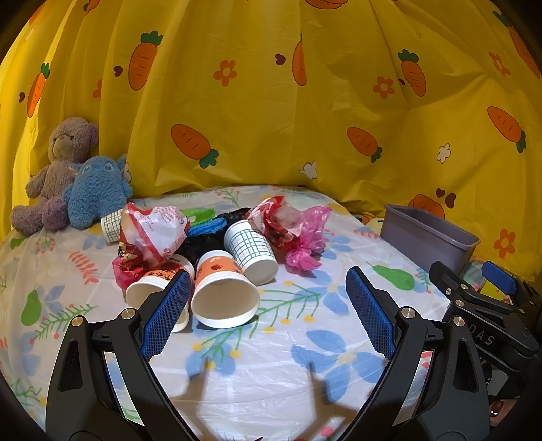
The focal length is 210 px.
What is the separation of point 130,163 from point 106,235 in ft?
0.73

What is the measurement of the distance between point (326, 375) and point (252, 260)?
16.1 cm

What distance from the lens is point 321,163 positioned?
23.42 inches

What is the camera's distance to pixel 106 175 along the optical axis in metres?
0.38

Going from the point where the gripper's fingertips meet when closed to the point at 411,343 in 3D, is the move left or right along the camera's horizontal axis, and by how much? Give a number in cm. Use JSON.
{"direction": "right", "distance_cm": 5.2}

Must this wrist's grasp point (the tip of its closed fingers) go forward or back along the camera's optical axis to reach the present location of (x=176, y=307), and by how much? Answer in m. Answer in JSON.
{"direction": "back", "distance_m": 0.039}

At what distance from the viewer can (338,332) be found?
20.2 cm

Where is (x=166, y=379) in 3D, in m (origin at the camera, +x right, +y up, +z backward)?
(-0.095, -0.153, -0.131)

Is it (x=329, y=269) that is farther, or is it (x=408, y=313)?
(x=329, y=269)

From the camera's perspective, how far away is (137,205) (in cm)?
45.4

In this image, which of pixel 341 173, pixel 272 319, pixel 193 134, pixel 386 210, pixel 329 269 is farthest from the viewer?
pixel 341 173

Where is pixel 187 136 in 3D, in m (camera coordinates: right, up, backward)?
(-0.228, 0.226, -0.521)

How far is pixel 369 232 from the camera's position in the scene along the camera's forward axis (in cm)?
43.7

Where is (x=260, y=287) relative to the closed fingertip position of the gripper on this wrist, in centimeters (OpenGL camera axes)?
(-1.0, -6.1, -13.7)

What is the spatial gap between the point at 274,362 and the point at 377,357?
0.12 meters

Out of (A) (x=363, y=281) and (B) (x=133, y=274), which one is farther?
(B) (x=133, y=274)

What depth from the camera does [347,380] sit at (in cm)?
14.3

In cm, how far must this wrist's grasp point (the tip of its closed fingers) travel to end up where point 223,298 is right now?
9.4

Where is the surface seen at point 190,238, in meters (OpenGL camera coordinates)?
(-0.105, -0.030, -0.265)

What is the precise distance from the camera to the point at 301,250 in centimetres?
31.5

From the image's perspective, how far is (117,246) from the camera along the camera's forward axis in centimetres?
30.9

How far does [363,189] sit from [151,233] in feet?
2.31

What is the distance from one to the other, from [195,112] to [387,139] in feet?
2.11

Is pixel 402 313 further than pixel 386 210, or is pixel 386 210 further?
pixel 386 210

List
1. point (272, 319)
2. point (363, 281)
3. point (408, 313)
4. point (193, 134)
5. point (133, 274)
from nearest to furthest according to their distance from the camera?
point (408, 313) < point (363, 281) < point (133, 274) < point (272, 319) < point (193, 134)

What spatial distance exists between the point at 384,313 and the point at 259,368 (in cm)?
15.1

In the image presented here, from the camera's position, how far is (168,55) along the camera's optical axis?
32.5 centimetres
